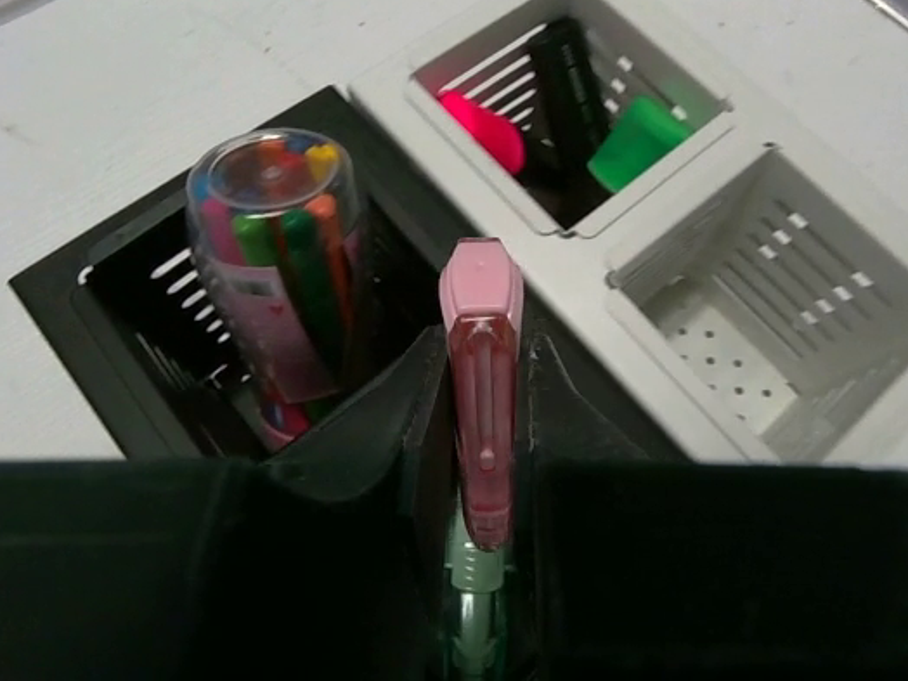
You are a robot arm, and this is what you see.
Q: Give me the longest visible dimension of the white slotted pen holder at 752,290. I need it in centimeters. Format: JSON
A: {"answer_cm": 18.4}
